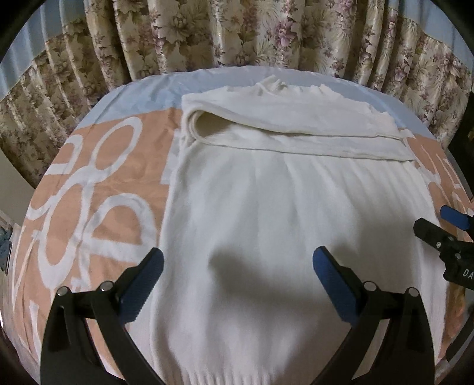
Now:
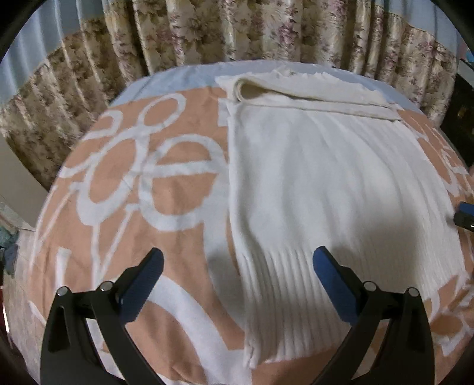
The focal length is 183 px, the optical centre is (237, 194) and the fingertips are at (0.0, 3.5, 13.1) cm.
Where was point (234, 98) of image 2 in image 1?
[188, 136]
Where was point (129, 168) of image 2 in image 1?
[73, 230]
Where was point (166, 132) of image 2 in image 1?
[109, 183]
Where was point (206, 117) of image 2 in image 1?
[152, 164]
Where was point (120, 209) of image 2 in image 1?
[66, 280]
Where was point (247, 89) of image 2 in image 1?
[206, 122]
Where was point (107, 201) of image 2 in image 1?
[58, 266]
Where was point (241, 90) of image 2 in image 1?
[197, 125]
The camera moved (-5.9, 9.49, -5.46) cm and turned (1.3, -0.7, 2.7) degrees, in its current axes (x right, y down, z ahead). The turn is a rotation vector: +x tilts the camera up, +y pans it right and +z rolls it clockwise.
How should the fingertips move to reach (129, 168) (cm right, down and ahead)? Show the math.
Same point in image 1: (73, 230)
Lens distortion: too large to triangulate
Depth ~ 21.5 cm
Right of the camera ~ -14.7 cm
Down from the camera ~ -3.5 cm
Offset = (right, down, depth) - fingertips = (-14.7, -3.5, 21.5) - (0.0, 3.5, 13.1) = (-14.7, -7.0, 8.4) cm
Would the fingertips close on that exact spot? no
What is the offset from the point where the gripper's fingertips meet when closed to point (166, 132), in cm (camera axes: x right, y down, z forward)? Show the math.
Same point in image 1: (109, 183)
Lens distortion: too large to triangulate
Depth ~ 25.7 cm
Right of the camera ~ -11.0 cm
Down from the camera ~ -9.6 cm
Offset = (right, down, depth) - fingertips = (-11.0, -9.6, 25.7) - (0.0, 3.5, 13.1) = (-11.0, -13.1, 12.6) cm
Would the fingertips close on that exact spot? no
